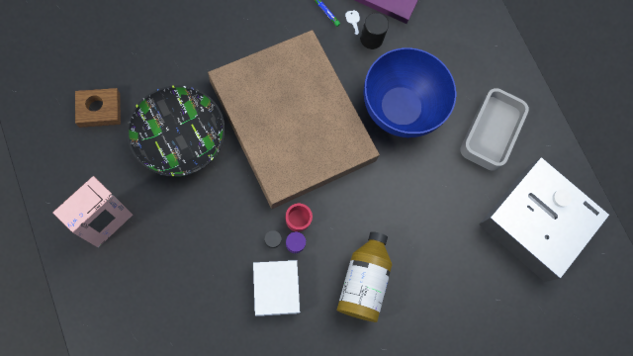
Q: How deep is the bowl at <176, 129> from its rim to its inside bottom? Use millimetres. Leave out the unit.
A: 38
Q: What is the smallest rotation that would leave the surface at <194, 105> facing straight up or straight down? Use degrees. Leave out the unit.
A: 40
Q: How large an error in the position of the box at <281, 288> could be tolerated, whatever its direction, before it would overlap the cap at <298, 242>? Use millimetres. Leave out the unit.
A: 16
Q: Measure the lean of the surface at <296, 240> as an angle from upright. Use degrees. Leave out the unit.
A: 90
